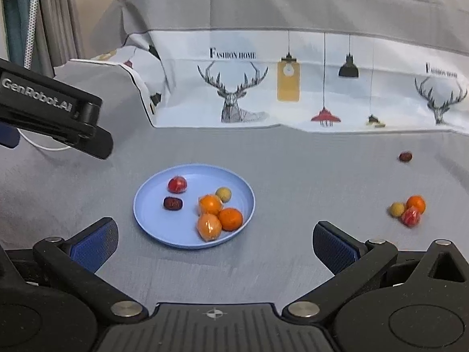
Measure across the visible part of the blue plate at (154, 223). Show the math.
Actual size ≈ 19.9 cm
Edge pixels: (133, 206), (254, 206)
Size in the image = 254 − 133 = 121 px
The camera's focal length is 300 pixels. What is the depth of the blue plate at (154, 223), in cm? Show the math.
Depth = focal length × actual size / size in the image = 300 × 19.9 / 121 = 49.3 cm
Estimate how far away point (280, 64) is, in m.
0.783
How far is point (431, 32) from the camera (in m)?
0.635
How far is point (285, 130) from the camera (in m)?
0.714
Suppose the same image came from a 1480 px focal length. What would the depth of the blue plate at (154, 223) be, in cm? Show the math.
Depth = focal length × actual size / size in the image = 1480 × 19.9 / 121 = 243.4 cm
